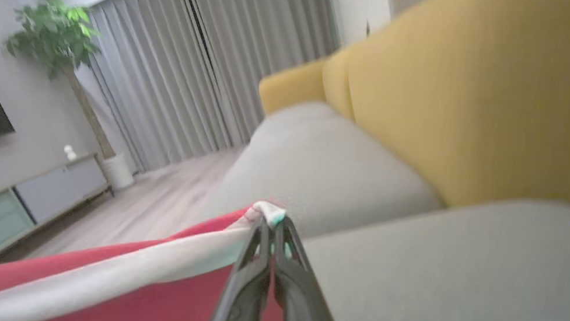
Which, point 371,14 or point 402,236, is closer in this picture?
point 402,236

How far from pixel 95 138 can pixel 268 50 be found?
2.25 m

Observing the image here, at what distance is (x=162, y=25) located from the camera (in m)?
3.47

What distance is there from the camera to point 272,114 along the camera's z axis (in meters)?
2.76

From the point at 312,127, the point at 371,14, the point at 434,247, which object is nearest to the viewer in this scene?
the point at 434,247

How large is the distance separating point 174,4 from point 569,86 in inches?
149.22

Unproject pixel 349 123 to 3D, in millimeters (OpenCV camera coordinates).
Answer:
(270, -153, 1267)

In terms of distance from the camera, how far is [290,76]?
8.930ft

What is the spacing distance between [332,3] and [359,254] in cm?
339.1

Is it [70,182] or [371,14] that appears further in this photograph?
[70,182]

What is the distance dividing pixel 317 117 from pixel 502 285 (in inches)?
57.83

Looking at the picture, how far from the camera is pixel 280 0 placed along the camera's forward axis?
3384 millimetres

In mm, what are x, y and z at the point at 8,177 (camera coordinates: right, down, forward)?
(-2256, 120, 2174)

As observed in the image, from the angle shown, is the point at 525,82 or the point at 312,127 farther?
the point at 312,127

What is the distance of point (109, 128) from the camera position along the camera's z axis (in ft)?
11.87

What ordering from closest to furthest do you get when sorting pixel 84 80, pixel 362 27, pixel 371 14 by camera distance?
pixel 371 14, pixel 362 27, pixel 84 80

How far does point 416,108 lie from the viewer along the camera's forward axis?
25.83 inches

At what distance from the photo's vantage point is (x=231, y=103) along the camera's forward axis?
365.9 centimetres

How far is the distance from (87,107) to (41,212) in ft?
4.59

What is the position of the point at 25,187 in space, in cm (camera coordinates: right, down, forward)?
(-189.2, 18.6, 195.3)

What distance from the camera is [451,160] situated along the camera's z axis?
21.22 inches

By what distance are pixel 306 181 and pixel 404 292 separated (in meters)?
0.43

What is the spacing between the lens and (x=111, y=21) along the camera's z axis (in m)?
3.48
